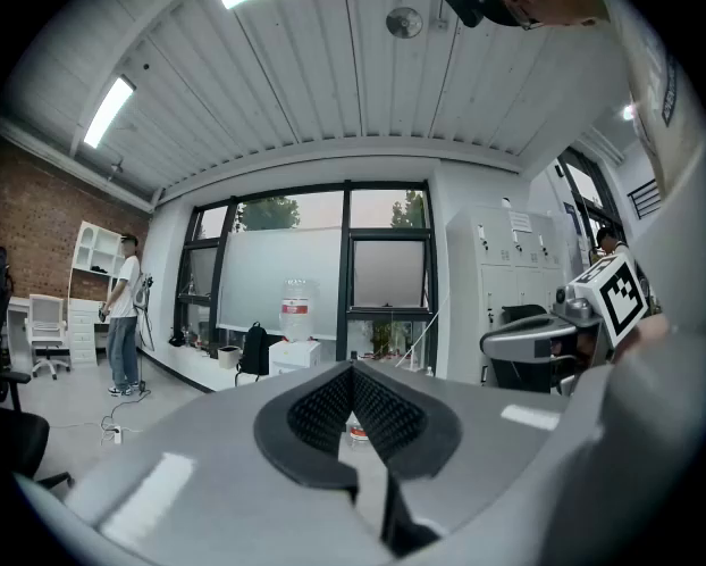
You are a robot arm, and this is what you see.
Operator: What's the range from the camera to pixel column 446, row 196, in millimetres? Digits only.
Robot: 1478
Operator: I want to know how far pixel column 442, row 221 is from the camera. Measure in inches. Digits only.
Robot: 58.2
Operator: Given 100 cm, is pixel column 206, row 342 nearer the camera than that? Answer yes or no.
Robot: no
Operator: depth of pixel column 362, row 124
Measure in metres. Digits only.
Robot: 1.389
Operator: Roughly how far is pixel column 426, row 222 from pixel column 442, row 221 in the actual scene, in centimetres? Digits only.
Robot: 34.6
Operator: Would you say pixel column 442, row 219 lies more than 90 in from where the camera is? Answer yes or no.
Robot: no
